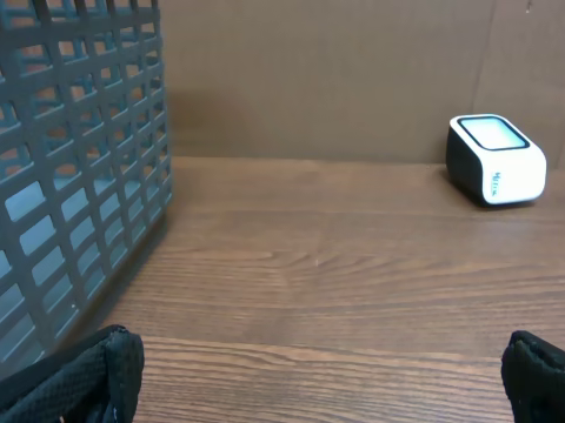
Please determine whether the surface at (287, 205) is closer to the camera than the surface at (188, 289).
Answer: no
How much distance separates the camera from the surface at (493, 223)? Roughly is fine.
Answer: ~43 centimeters
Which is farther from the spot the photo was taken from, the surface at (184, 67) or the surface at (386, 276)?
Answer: the surface at (184, 67)
